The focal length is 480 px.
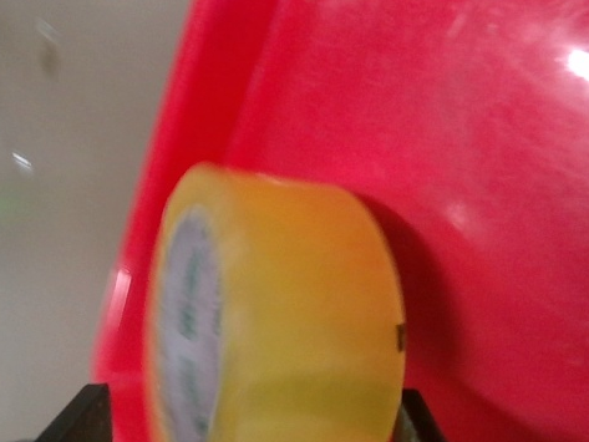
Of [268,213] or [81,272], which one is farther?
[81,272]

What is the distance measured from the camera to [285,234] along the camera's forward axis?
0.135 meters

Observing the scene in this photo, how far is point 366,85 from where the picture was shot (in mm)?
185

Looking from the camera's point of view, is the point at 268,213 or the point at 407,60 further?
the point at 407,60

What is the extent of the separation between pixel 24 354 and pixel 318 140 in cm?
42.9

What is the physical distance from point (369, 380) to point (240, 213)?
2.28 inches

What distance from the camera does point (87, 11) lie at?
351 mm

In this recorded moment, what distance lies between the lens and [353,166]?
0.626 feet

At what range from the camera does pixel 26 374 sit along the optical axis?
47.4 cm

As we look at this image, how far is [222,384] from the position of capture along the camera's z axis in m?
0.125

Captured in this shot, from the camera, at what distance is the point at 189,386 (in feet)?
0.494

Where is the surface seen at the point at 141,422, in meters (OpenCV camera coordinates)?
(-0.090, 0.118, 0.279)

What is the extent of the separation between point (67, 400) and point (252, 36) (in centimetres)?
34.7

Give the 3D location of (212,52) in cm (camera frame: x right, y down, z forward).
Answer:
(-3.7, -7.5, 21.6)

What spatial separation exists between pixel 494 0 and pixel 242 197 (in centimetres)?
10.0

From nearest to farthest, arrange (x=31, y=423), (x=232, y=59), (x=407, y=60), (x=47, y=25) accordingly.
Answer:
(x=407, y=60) → (x=232, y=59) → (x=47, y=25) → (x=31, y=423)

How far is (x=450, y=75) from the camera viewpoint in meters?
0.162

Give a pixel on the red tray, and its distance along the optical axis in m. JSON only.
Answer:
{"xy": [485, 110], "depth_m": 0.154}
